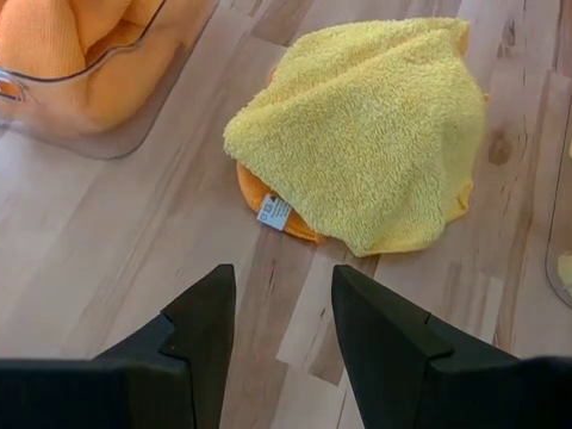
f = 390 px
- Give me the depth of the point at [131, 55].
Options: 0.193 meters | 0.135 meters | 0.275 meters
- 0.275 meters
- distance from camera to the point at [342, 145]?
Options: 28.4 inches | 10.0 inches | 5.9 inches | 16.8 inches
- 10.0 inches
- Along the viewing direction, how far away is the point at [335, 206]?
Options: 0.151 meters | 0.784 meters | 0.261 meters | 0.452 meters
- 0.261 meters
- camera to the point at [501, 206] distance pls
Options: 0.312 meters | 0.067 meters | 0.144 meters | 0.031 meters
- 0.312 meters
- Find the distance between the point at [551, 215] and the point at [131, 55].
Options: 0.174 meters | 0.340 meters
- 0.340 meters
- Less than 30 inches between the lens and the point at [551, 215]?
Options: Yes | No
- Yes
